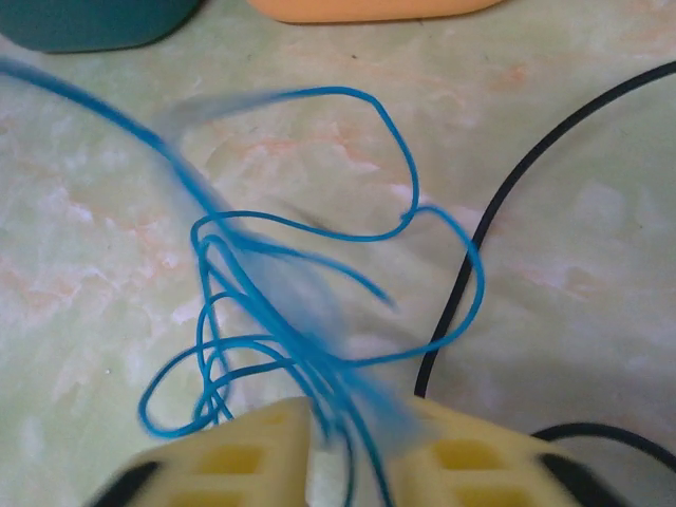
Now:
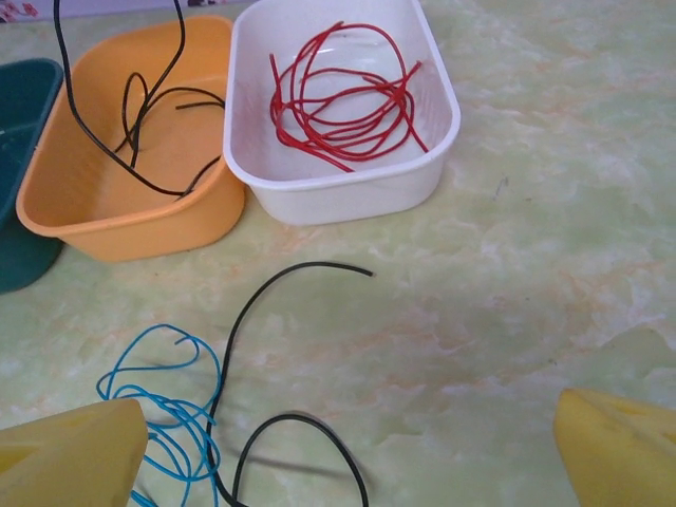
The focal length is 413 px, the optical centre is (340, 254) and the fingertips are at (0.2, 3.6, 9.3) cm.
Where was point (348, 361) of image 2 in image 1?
out of view
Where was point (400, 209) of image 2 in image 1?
out of view
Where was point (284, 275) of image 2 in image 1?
[634, 92]
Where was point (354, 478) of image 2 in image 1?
out of view
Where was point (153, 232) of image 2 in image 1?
out of view
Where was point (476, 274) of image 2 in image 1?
out of view
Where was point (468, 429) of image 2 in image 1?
out of view
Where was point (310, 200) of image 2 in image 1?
out of view
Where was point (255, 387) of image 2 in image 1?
[532, 329]
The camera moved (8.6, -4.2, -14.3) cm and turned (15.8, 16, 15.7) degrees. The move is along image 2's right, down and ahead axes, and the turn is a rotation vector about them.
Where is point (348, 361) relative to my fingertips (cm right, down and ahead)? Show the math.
Match in image 1: out of view, so can't triangulate
Depth by eye ≈ 26.4 cm
Right of the camera = (x − centre x) × depth ÷ focal length = (348 − 340) × 26.4 ÷ 413 = 0.5 cm
Down from the camera = (y − centre y) × depth ÷ focal length = (361 − 254) × 26.4 ÷ 413 = 6.8 cm
From the fingertips = (right, down, depth) − fingertips = (0.5, 6.8, 26.4) − (0.2, 3.6, 9.3) = (0.3, 3.2, 17.1) cm
If I closed now, would that point be between the fingertips? no
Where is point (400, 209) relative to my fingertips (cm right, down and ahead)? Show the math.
Match in image 1: out of view, so can't triangulate
Depth by eye ≈ 30.4 cm
Right of the camera = (x − centre x) × depth ÷ focal length = (400 − 340) × 30.4 ÷ 413 = 4.4 cm
Down from the camera = (y − centre y) × depth ÷ focal length = (209 − 254) × 30.4 ÷ 413 = -3.3 cm
From the fingertips = (right, down, depth) − fingertips = (4.4, -3.3, 30.4) − (0.2, 3.6, 9.3) = (4.2, -6.9, 21.1) cm
If I closed now, would that point be between the fingertips? no
